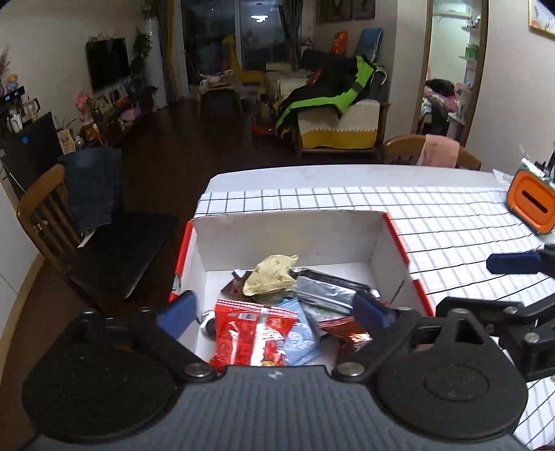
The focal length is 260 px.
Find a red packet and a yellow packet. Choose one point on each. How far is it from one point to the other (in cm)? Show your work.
Red packet: pixel (251, 332), depth: about 25.7 cm
Yellow packet: pixel (270, 276), depth: about 32.2 cm
Difference across the image: about 5.4 cm
Depth difference = 32.2 - 25.7 = 6.5 cm
Distance = sqrt(difference across the image^2 + depth difference^2) = sqrt(5.4^2 + 6.5^2) = 8.5 cm
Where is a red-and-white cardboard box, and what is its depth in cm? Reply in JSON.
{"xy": [359, 246], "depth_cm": 38.1}
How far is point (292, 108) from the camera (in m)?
1.714
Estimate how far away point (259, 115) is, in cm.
274.3
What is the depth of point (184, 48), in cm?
348.0
